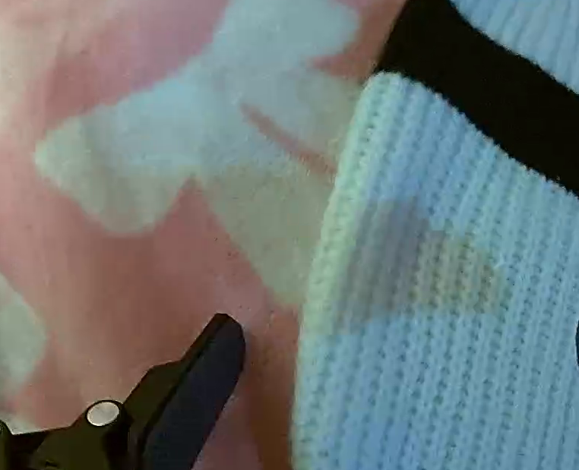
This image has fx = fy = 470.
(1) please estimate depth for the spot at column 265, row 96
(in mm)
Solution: 139
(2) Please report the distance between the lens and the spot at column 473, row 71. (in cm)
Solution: 14.7
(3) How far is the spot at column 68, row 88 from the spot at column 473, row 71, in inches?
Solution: 5.4
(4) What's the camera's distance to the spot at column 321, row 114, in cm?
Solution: 13.9
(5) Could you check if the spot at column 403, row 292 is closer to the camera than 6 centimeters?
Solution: no
